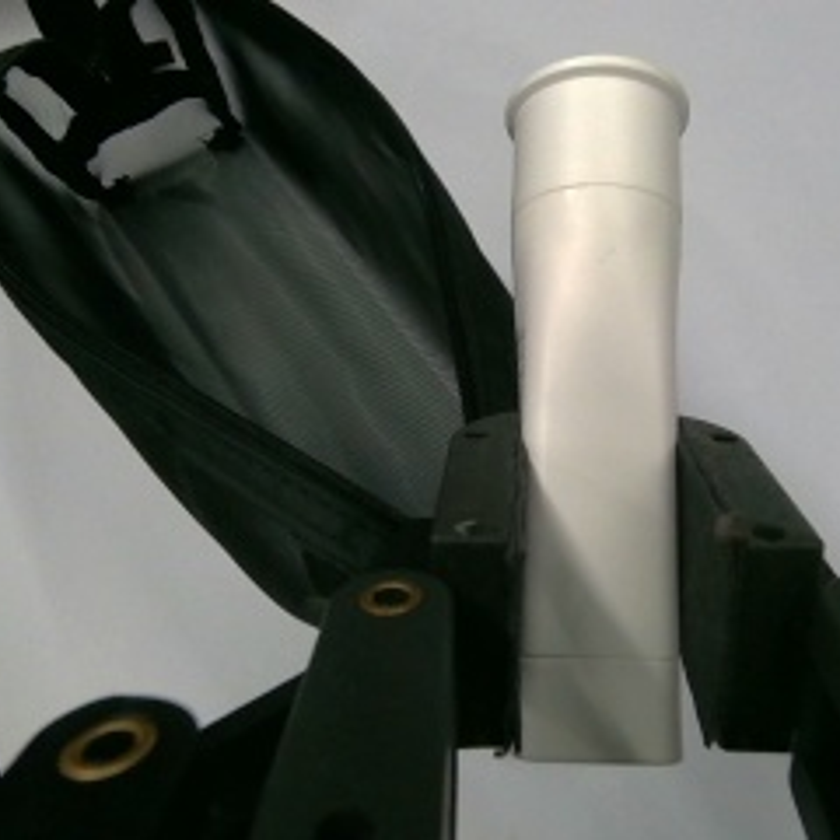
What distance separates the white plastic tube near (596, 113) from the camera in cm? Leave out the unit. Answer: 11.4
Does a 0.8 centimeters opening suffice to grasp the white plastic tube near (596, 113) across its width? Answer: no
